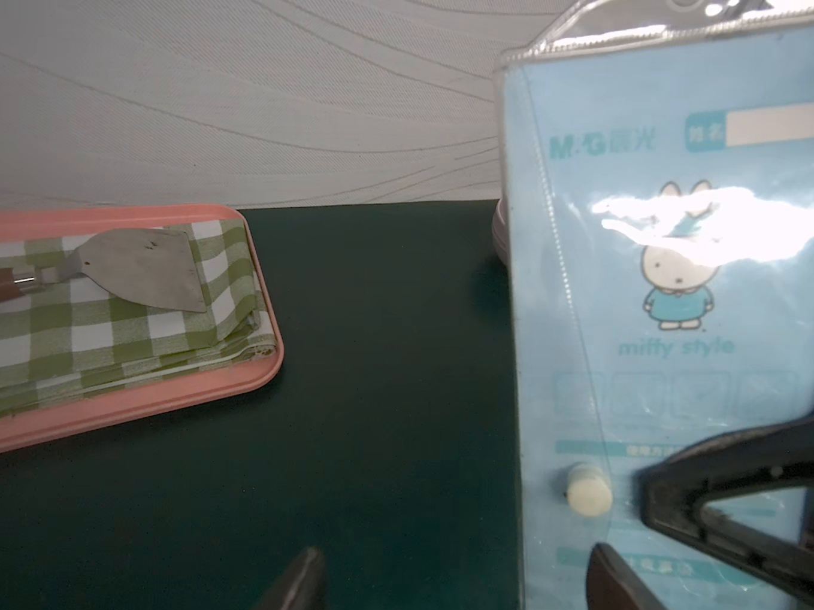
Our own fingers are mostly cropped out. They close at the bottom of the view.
**After going 7 centimeters forward, am I still short of the tray located at column 18, row 435?**
yes

**Measured only along the gripper's pointing direction, how far away from the fingertips is the scraper located at column 138, row 263 in cm? Answer in a sentence.**
For the fingertips to be even with the scraper located at column 138, row 263, the arm must advance 26.6 centimeters.

**Is the scraper located at column 138, row 263 positioned to the left or right of the gripper in this frame? Answer in a sentence.**
Relative to my fingers, the scraper located at column 138, row 263 is on my left.

**For alignment with the tray located at column 18, row 435, is a rightward move of the end effector required?**
no

